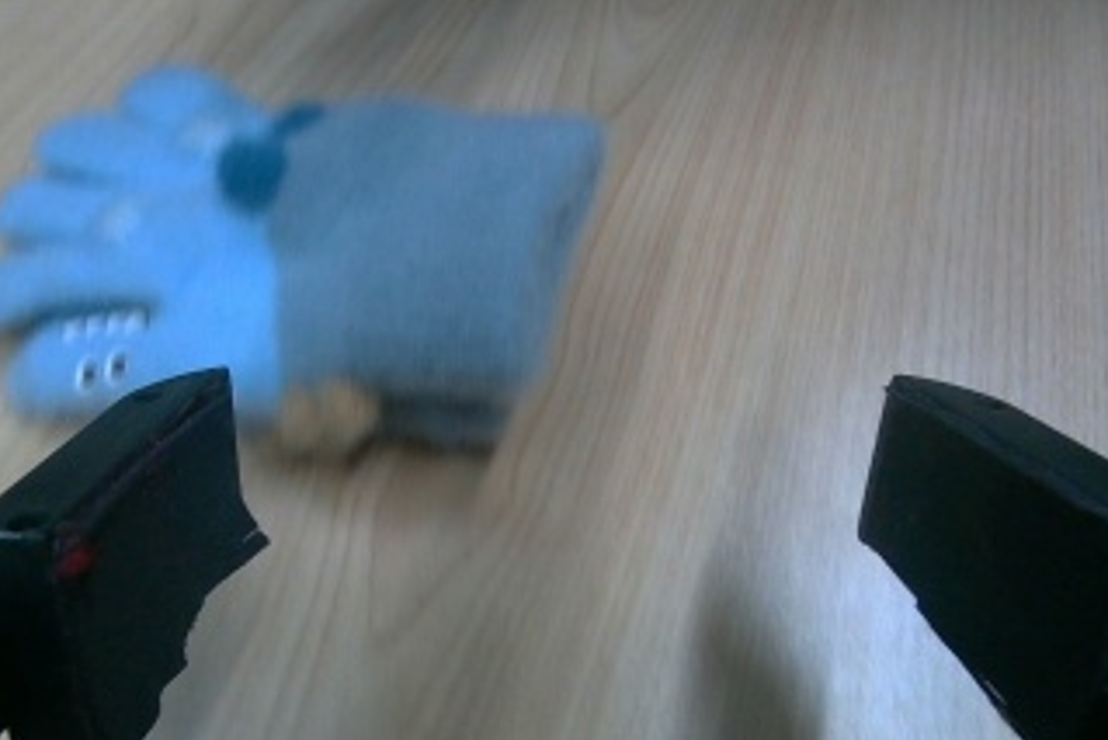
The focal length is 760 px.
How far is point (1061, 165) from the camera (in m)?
0.163
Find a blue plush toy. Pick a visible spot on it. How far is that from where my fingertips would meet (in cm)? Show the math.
Where the fingertips would meet: pixel (547, 436), depth ~ 11.4 cm
Blue plush toy: pixel (321, 248), depth ~ 13.2 cm
Ahead = object depth - fingertip depth = 13.2 - 11.4 = 1.8 cm
Right of the fingertips ~ -3.8 cm
Down from the fingertips ~ -3.2 cm
Distance = sqrt(ahead**2 + right**2 + down**2) = sqrt(1.8**2 + (-3.8)**2 + (-3.2)**2) = 5.3 cm
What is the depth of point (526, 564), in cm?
12.8
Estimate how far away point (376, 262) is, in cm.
12.5
